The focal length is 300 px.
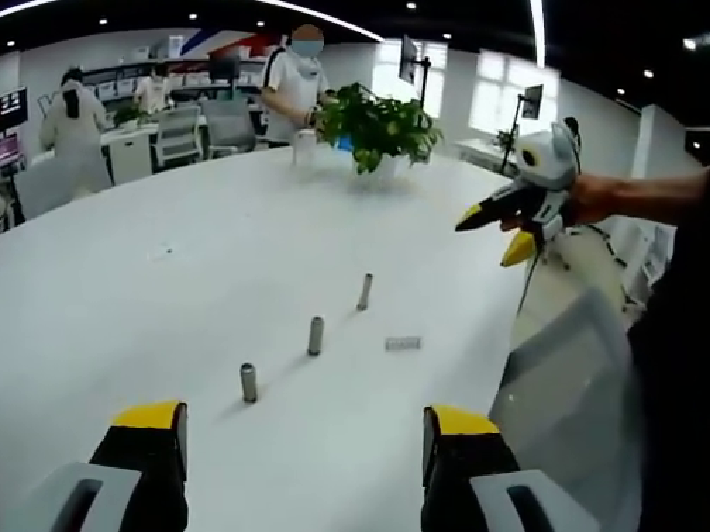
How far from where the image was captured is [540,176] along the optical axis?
306 millimetres

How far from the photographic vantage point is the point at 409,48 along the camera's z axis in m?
1.758

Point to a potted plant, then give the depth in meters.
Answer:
(378, 133), 0.789 meters

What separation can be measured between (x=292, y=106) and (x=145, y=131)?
6.207 ft

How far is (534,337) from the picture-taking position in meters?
0.376

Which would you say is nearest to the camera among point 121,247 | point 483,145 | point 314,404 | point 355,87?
point 314,404

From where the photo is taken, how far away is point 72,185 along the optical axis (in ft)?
2.489

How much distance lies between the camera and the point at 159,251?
18.94 inches

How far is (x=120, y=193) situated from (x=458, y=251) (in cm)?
100.6

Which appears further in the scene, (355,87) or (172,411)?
(355,87)

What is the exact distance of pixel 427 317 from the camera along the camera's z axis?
0.443 meters

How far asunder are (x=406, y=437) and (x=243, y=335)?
0.234 m

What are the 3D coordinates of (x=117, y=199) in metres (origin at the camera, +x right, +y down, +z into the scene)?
(-0.715, -0.215, 0.681)

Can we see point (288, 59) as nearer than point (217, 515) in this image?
No

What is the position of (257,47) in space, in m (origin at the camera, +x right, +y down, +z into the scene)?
(-1.853, -4.668, 4.788)

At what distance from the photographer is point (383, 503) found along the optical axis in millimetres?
207

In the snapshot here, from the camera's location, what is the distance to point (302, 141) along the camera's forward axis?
0.990m

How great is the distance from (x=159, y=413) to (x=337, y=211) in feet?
2.248
